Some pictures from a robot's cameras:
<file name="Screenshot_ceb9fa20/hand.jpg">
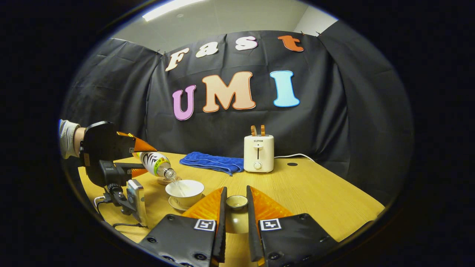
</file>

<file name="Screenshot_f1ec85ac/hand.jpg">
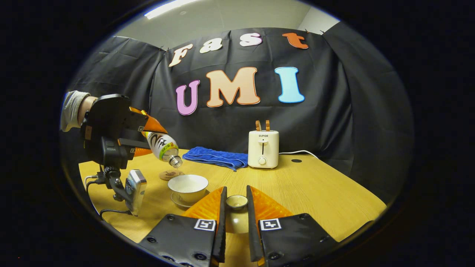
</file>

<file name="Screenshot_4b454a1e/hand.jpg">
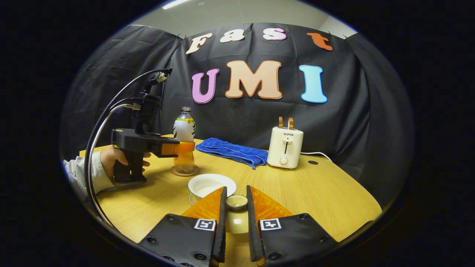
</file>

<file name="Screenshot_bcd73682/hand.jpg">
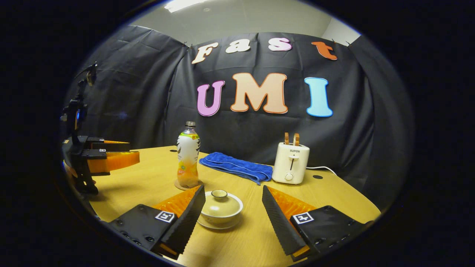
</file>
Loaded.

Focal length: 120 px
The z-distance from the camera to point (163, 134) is 1.110 m.
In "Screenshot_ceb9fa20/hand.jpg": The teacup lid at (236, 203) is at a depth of 0.113 m.
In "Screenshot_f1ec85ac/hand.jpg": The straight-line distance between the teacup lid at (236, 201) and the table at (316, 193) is 0.270 m.
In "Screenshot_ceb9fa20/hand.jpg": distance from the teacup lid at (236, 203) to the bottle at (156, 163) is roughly 0.186 m
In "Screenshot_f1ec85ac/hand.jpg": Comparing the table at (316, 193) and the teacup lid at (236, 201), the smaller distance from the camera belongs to the teacup lid.
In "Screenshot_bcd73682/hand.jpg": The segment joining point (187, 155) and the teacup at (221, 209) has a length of 0.186 m.
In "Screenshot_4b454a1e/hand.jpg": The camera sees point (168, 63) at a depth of 1.000 m.
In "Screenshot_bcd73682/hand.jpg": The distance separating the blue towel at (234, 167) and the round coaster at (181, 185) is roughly 0.260 m.
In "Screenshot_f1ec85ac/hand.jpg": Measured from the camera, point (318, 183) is 0.289 m away.
